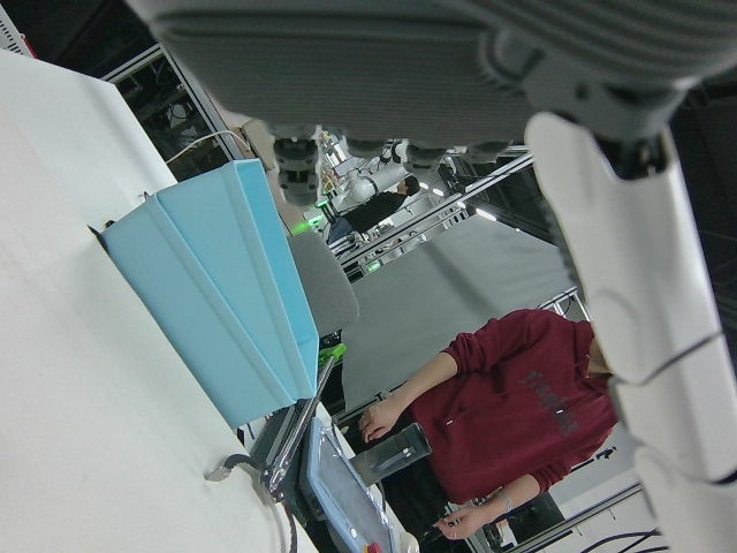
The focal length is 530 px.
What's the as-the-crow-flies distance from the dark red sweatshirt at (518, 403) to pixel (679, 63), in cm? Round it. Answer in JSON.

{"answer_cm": 158}

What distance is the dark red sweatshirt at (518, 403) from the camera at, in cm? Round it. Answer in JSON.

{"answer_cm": 154}

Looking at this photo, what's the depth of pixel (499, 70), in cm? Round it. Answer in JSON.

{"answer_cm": 8}

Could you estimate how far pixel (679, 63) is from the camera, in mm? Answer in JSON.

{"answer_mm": 63}

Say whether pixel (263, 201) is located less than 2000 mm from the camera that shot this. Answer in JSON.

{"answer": true}

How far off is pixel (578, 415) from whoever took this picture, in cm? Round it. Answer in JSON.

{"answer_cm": 151}

